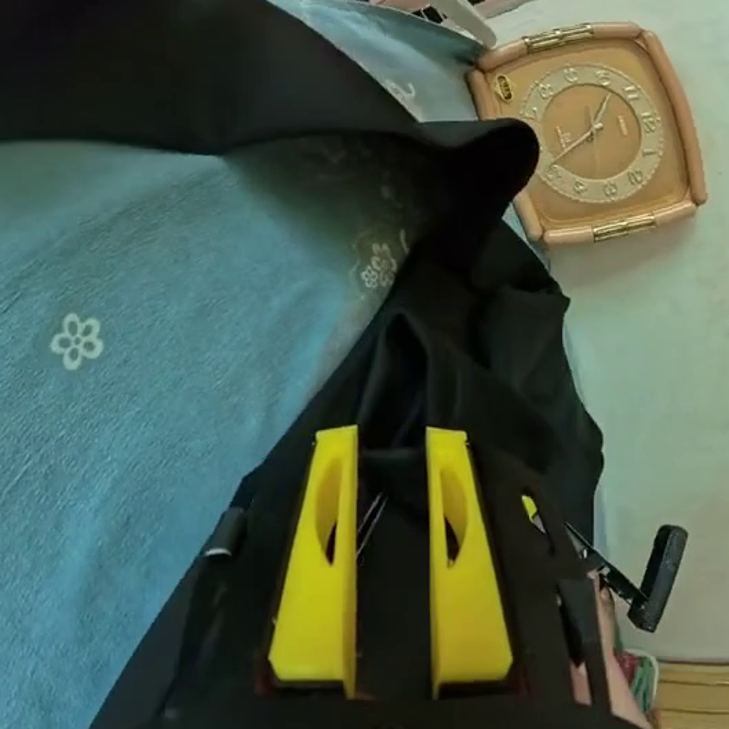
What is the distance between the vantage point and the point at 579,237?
637 millimetres

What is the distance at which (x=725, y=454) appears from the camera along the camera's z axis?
718 millimetres

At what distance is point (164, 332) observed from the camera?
17.5 cm

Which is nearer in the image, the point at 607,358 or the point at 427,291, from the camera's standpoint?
the point at 427,291

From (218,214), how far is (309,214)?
75mm

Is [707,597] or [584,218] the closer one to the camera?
[584,218]

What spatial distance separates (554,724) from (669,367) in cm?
97.8

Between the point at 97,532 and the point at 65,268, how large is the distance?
11.4 cm

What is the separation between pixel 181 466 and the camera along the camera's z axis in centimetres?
16.7

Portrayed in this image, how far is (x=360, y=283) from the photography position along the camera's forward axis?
29.5 cm

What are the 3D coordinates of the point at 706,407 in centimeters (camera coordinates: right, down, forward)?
(83.1, 5.9, 71.3)

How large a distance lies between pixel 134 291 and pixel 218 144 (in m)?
0.11

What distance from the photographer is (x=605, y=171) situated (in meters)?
0.59

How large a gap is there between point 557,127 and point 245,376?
27.92 inches

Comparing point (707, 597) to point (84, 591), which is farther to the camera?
point (707, 597)

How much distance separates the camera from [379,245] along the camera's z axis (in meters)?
0.32

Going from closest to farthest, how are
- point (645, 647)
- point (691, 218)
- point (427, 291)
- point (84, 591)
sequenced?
point (84, 591) → point (427, 291) → point (691, 218) → point (645, 647)

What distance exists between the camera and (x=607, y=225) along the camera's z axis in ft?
2.00

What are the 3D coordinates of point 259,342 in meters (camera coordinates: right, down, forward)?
(-0.059, -0.014, 0.217)

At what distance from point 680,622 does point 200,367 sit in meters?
1.95

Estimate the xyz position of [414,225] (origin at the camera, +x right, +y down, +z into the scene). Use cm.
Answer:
(4.7, -13.8, 37.3)

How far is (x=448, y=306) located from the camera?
37.8 centimetres

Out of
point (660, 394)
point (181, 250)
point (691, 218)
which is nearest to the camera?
point (181, 250)
